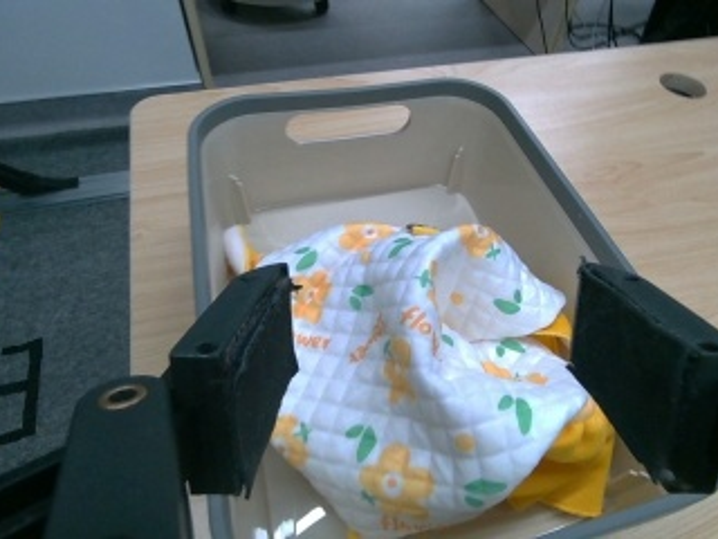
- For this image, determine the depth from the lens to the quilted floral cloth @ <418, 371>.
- Roughly 178 millimeters.
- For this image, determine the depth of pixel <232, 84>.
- Roughly 1478 millimeters.
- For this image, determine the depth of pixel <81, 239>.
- Roughly 1122 millimeters.
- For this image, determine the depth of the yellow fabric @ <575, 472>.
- Roughly 212 millimeters.
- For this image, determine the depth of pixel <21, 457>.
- Roughly 834 millimeters.
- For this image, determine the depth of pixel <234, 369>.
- Roughly 73 millimeters.
